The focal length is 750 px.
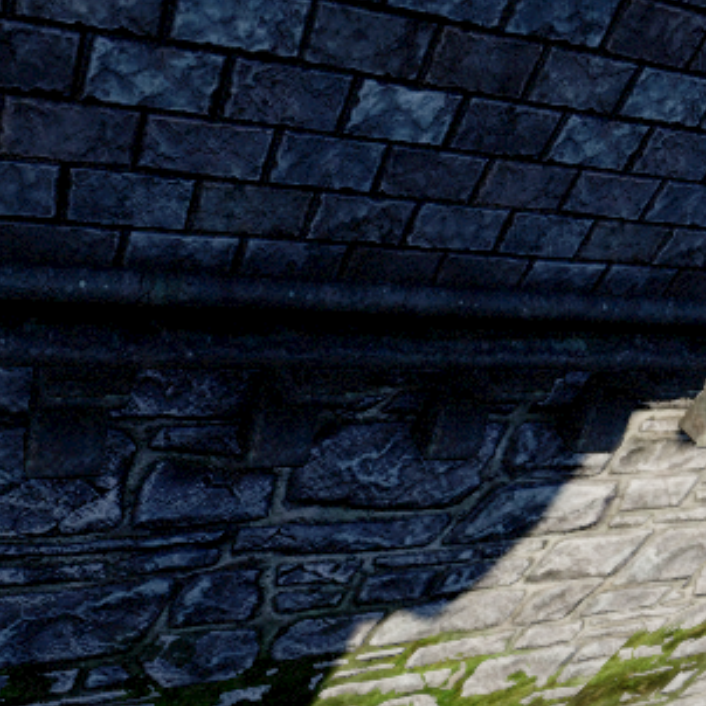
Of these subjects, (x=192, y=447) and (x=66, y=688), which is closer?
(x=192, y=447)

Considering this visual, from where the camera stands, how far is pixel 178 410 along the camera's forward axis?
343cm

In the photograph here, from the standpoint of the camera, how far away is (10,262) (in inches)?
78.9

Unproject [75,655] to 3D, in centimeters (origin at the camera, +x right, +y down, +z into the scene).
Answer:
(-170, 179, 456)

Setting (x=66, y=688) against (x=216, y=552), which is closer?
(x=216, y=552)

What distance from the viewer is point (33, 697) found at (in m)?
4.72

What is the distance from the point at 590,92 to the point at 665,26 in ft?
0.91

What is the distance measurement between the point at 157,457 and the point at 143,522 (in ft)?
1.67

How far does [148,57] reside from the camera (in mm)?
1765

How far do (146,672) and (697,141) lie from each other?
4.41 m

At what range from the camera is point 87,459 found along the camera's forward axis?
10.3 feet

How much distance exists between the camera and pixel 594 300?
10.1 ft

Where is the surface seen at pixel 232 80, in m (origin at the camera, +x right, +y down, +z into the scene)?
(-0.33, -0.73, 1.90)

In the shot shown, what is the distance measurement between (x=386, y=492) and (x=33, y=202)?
10.0 ft

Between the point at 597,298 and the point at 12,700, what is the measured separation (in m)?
4.16

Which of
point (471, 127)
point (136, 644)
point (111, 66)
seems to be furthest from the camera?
point (136, 644)

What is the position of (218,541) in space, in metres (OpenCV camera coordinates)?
(-0.78, 1.02, 4.27)

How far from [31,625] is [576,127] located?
3.79 meters

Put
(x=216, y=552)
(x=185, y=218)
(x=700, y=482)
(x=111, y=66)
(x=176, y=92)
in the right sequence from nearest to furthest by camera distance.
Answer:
(x=111, y=66) → (x=176, y=92) → (x=185, y=218) → (x=216, y=552) → (x=700, y=482)

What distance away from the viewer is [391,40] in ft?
6.55

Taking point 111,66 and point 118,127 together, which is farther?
point 118,127

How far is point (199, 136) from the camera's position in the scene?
1974 millimetres

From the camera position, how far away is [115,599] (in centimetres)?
430
